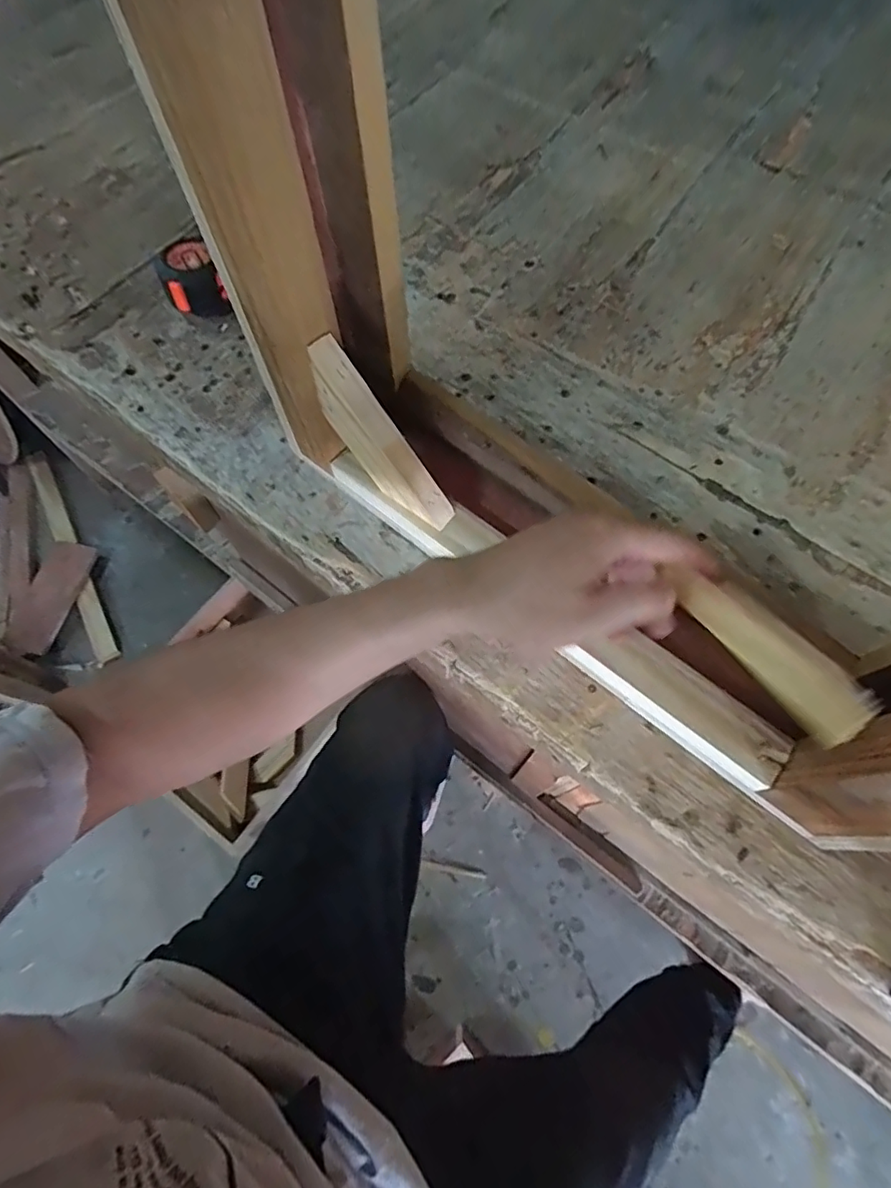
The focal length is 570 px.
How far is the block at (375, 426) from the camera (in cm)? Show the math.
Endpoints: (309, 345), (438, 531)
Physical size ≈ 16.0 cm
Size in the image = √((438 - 309)² + (531 - 345)²) = 226 px
Depth = focal length · physical size / size in the image = 570 · 16.0 / 226 = 40.4 cm
